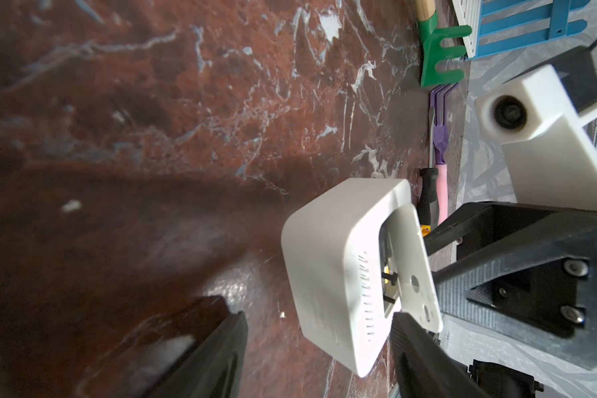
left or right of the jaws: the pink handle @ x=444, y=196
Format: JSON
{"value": "right"}

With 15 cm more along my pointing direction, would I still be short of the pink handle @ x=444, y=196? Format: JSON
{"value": true}

